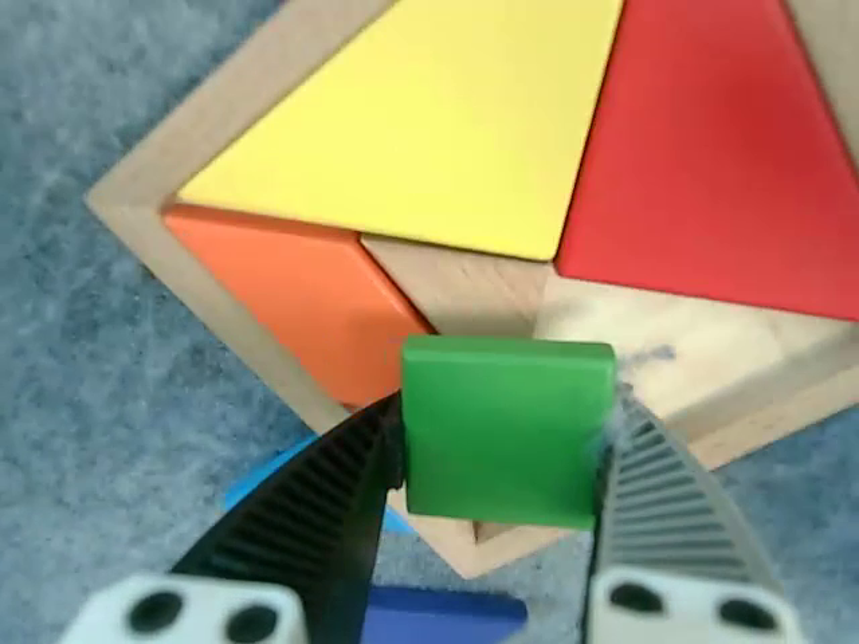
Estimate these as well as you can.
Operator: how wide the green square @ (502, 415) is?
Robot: 1.4 inches
